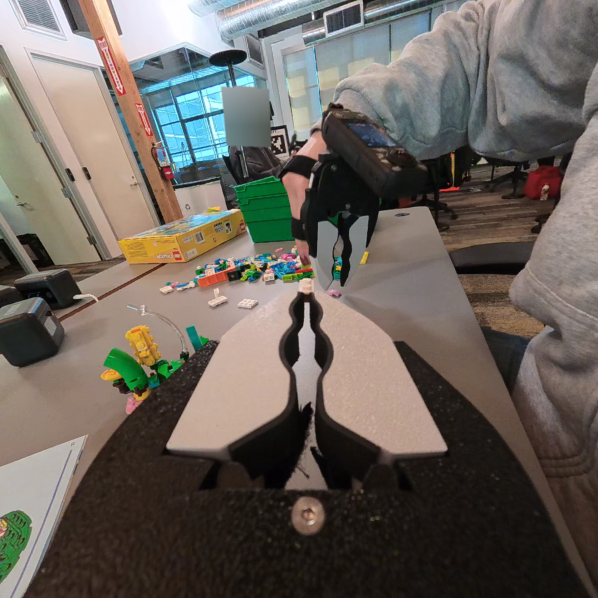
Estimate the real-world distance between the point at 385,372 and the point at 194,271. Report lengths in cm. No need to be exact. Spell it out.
Fifty-six centimetres

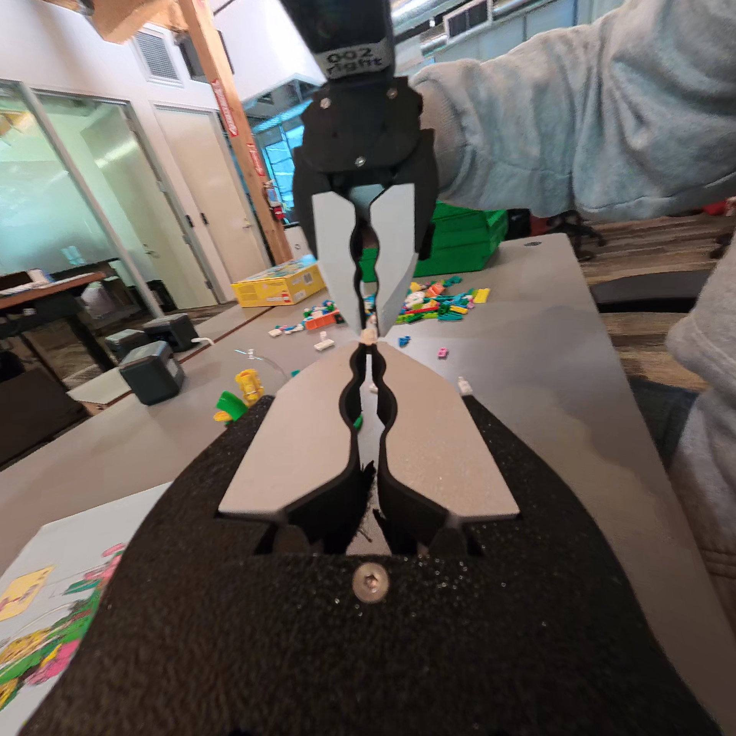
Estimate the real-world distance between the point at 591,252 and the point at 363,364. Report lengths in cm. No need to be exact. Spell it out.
Three hundred thirty-one centimetres

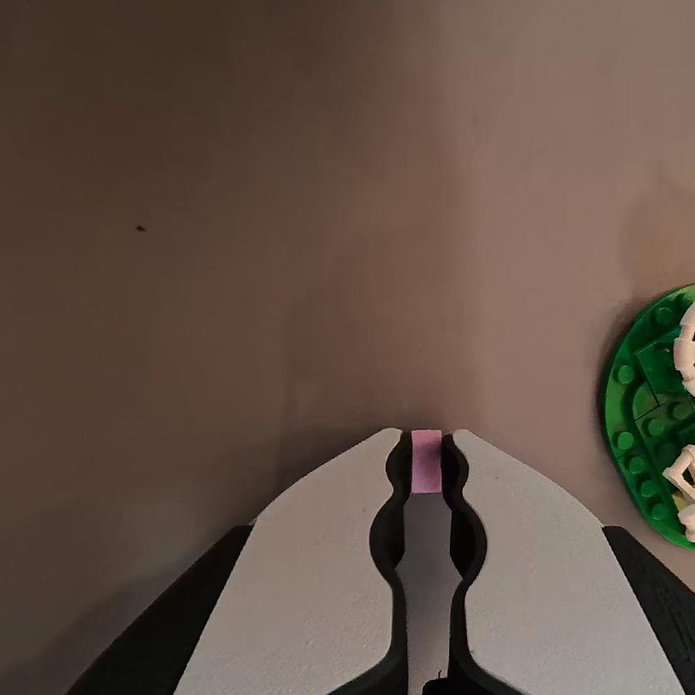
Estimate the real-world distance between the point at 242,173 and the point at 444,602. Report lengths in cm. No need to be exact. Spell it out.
Twelve centimetres

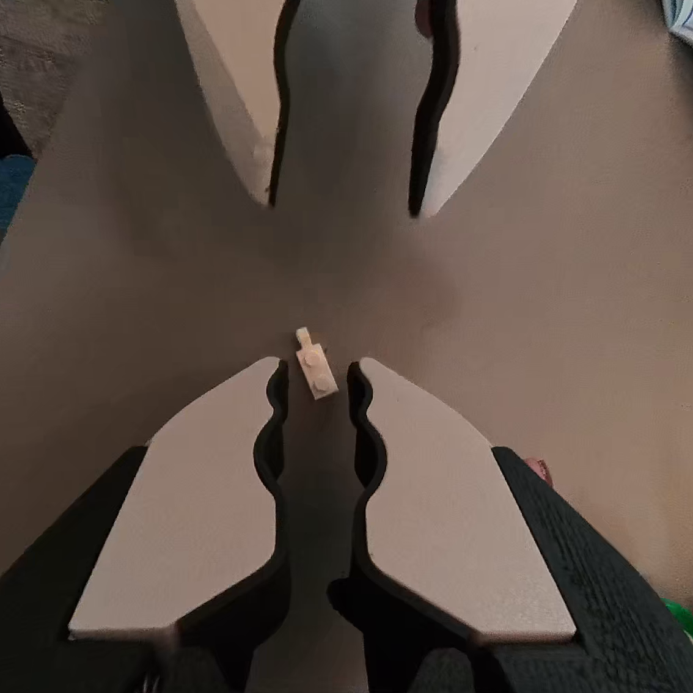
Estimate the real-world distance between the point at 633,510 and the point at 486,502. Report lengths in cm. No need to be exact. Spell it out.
Ten centimetres

